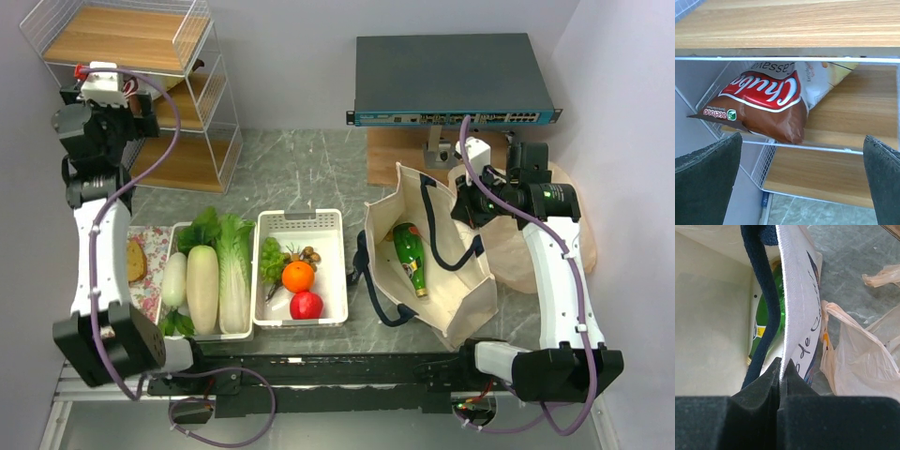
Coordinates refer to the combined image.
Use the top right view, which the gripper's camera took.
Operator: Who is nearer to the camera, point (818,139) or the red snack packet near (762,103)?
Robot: red snack packet near (762,103)
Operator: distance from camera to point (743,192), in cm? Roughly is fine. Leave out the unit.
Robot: 45
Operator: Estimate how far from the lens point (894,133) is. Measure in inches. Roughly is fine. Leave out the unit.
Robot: 11
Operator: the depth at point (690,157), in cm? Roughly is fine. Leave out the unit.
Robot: 10
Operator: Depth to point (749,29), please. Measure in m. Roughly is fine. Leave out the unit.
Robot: 0.22
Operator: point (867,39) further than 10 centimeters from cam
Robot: yes
